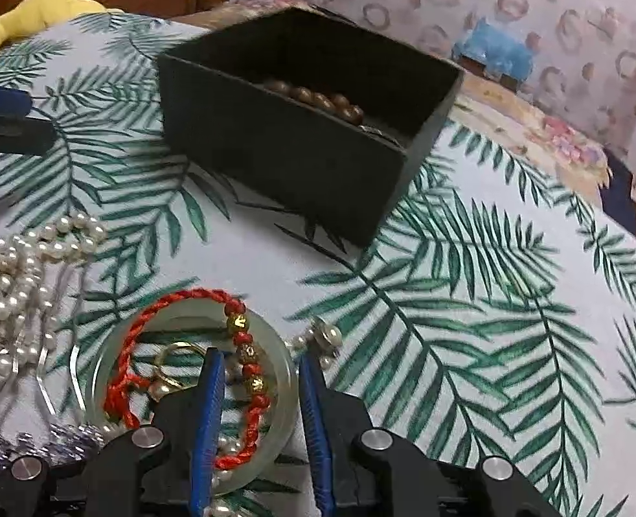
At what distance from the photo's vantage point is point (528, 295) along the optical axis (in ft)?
0.617

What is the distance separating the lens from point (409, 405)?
0.458ft

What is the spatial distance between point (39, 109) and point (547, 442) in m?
0.352

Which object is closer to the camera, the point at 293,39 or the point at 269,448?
the point at 269,448

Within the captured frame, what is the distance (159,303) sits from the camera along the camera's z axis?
0.443 feet

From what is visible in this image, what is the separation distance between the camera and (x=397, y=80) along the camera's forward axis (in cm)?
23.9

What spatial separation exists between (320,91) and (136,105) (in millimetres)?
127

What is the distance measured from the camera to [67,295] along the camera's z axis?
0.138 m

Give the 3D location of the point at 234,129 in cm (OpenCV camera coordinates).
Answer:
(-3.7, -5.9, 17.2)

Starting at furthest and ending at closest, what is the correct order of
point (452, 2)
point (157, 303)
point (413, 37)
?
point (413, 37) > point (452, 2) > point (157, 303)

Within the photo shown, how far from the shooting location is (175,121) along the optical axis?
188 millimetres

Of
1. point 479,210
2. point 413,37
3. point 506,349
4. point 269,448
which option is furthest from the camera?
point 413,37

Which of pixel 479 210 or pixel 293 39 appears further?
pixel 293 39

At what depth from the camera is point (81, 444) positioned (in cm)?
9.2

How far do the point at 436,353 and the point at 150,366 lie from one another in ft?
0.365

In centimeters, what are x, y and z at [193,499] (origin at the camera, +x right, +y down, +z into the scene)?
(-2.2, 4.5, 6.2)

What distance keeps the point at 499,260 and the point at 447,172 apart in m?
0.070

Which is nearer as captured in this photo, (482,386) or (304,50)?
(482,386)

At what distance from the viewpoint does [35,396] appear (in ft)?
0.359

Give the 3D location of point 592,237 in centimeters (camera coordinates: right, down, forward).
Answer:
(20.0, -1.6, 23.8)

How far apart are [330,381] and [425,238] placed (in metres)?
0.093

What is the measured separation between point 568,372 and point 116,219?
230 mm

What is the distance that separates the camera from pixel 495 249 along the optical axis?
20.4 cm
